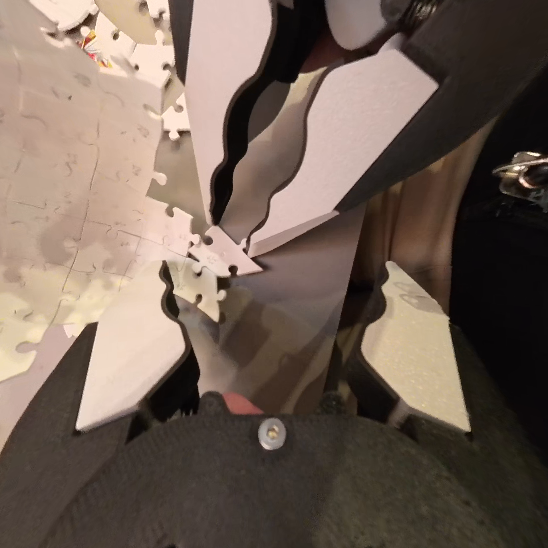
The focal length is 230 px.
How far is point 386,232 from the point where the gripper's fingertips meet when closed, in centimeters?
9.3

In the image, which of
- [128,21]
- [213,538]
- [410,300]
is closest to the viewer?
[213,538]

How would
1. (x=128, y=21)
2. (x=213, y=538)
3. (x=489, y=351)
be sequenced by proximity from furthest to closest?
(x=128, y=21), (x=489, y=351), (x=213, y=538)

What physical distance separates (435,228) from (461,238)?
0.019 meters

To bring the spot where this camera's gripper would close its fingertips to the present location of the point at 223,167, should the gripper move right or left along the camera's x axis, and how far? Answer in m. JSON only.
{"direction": "left", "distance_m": 0.021}

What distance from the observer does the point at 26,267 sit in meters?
0.105

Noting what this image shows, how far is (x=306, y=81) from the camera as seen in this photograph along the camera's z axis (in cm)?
13.9

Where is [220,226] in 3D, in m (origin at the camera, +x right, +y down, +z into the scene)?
(-0.032, -0.028, 0.138)

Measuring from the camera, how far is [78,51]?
75mm

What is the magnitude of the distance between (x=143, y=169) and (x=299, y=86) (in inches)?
4.08

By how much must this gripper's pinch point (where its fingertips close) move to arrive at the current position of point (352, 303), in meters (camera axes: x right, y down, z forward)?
(0.049, 0.028, 0.000)

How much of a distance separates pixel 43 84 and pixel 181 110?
7.3 centimetres

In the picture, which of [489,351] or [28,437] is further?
[489,351]

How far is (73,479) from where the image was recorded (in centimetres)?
4.6

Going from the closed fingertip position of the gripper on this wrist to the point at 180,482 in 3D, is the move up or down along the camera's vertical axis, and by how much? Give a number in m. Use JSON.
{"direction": "down", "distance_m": 0.049}

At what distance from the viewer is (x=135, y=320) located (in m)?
0.082

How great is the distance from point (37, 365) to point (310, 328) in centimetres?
16.5

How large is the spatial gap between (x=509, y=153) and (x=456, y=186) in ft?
0.085

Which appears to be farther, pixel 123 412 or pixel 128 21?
pixel 128 21

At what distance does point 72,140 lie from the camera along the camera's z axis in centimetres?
9.6

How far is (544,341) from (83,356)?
169 millimetres

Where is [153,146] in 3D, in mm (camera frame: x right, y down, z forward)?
(-58, -61, 111)

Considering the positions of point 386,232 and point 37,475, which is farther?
point 386,232

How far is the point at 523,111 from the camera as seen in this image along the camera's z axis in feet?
0.381

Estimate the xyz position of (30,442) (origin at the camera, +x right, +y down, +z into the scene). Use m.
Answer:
(-0.054, 0.037, 0.051)

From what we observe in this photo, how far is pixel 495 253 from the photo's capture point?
113 millimetres

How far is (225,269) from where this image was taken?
135 millimetres
